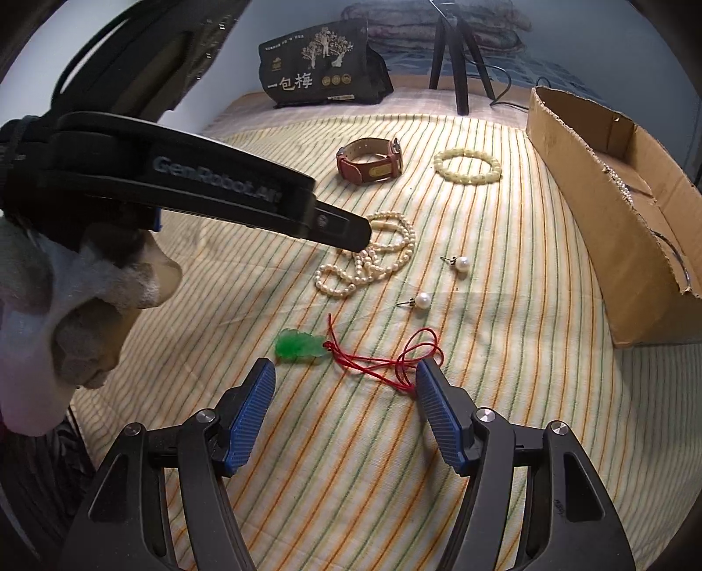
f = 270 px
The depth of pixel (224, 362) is 15 centimeters.
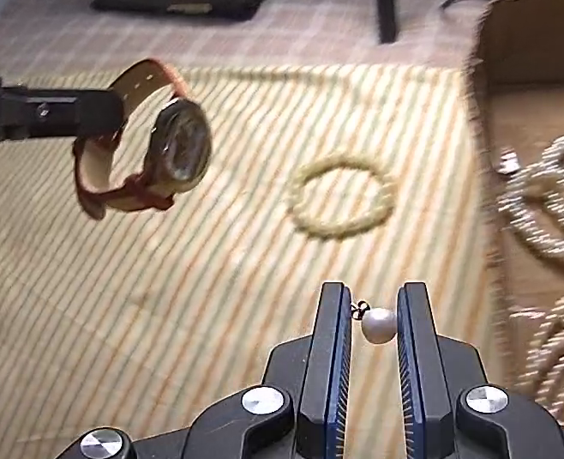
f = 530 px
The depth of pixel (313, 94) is 34 centimeters.
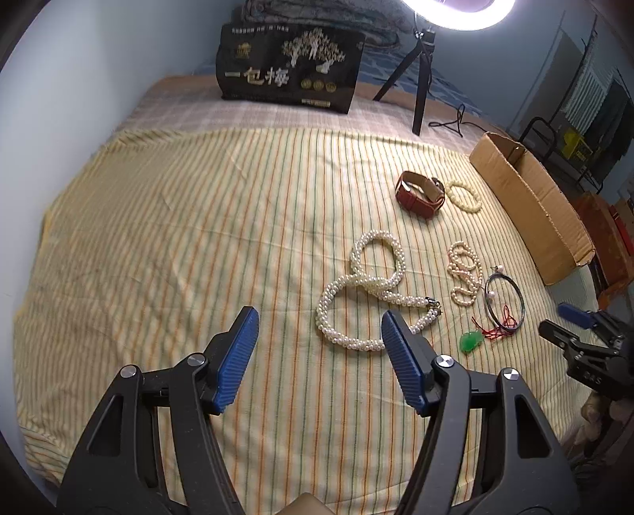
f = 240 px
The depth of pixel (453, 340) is 18 centimeters.
